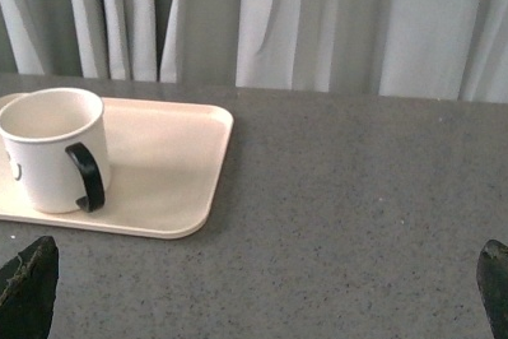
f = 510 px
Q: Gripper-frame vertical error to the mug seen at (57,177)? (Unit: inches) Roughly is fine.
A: 7 inches down
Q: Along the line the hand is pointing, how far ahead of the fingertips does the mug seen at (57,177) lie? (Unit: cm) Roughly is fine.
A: 29 centimeters
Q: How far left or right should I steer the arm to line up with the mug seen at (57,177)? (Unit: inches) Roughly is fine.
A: 6 inches left
